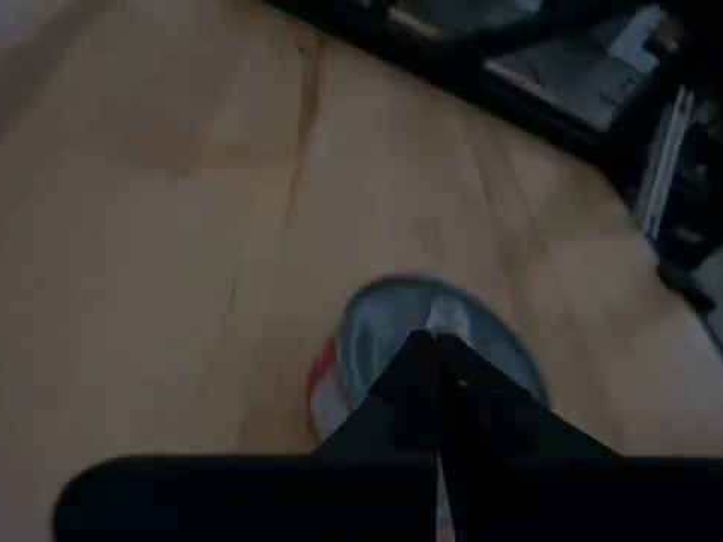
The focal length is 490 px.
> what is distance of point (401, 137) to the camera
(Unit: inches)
Around 14 inches.
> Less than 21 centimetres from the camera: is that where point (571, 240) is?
No.
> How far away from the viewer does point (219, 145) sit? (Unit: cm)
About 26 centimetres from the camera.
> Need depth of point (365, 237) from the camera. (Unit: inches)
10 inches.
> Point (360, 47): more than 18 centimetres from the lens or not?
Yes.
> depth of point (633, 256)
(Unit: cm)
Estimated at 40 centimetres.
